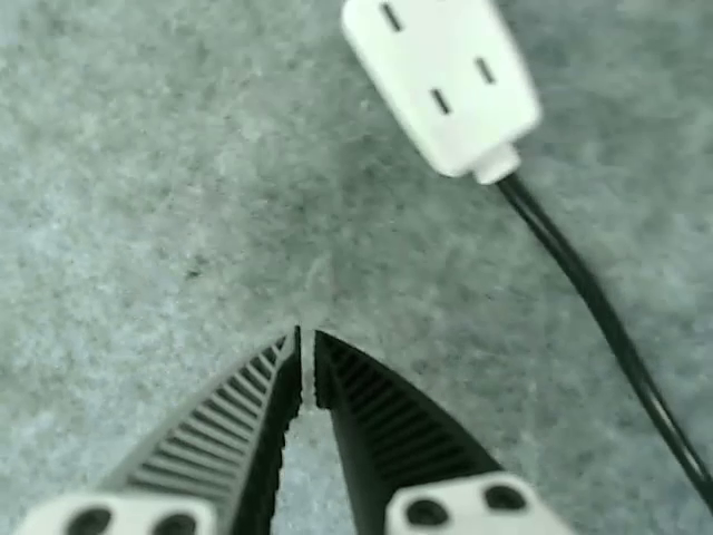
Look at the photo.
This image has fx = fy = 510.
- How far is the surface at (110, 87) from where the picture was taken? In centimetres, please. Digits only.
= 13.1
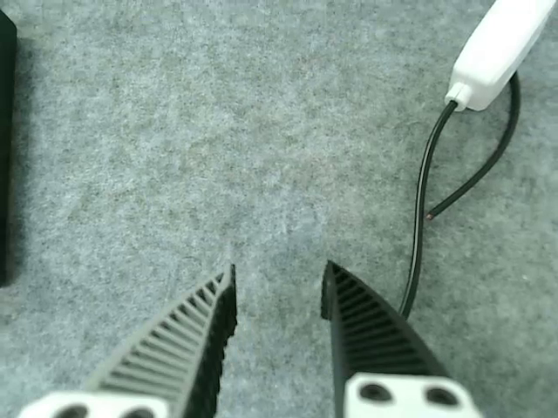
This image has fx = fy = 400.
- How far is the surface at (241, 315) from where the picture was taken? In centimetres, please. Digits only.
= 15.3
